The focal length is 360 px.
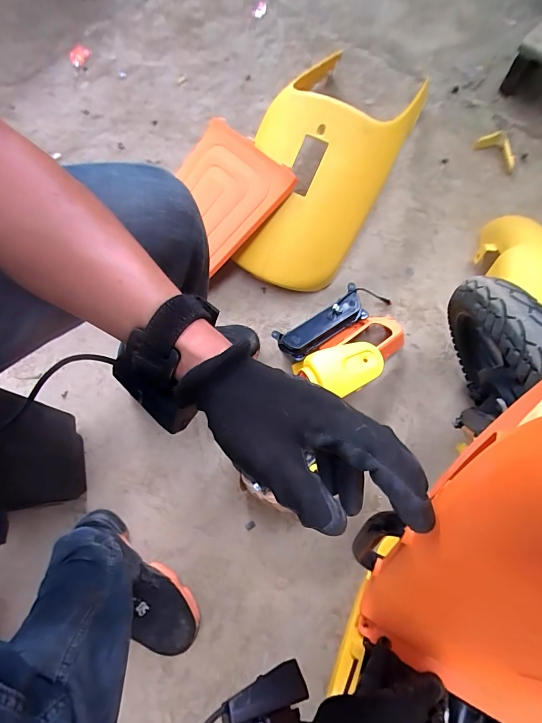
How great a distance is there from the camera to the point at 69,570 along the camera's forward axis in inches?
18.89

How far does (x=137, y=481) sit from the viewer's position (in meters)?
0.69

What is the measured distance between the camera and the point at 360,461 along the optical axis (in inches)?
8.54

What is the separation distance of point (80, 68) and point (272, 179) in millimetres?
808

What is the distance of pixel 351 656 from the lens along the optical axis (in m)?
0.41

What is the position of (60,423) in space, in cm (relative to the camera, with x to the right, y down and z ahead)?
(-37.0, 11.0, 63.3)

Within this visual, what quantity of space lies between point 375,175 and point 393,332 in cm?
31.5

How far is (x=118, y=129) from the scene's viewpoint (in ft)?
3.17

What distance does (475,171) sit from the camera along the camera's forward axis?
862mm

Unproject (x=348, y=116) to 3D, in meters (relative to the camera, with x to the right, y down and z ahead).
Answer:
(0.143, -0.453, 0.663)

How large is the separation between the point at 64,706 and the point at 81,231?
0.36 m

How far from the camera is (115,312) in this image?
0.23m

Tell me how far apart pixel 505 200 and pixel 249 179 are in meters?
0.62

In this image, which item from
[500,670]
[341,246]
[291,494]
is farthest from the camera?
[341,246]

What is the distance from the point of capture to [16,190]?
8.48 inches

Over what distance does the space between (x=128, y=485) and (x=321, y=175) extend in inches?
27.71

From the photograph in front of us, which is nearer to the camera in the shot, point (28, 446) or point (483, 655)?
point (483, 655)

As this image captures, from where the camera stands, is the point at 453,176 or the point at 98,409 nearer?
the point at 98,409

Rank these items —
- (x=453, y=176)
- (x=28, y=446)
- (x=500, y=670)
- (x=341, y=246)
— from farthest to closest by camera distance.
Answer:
(x=453, y=176) > (x=341, y=246) > (x=28, y=446) > (x=500, y=670)

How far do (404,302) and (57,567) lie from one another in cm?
76.0

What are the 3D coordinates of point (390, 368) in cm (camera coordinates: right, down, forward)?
(24.5, 1.5, 73.8)

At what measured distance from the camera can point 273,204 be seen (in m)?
0.71
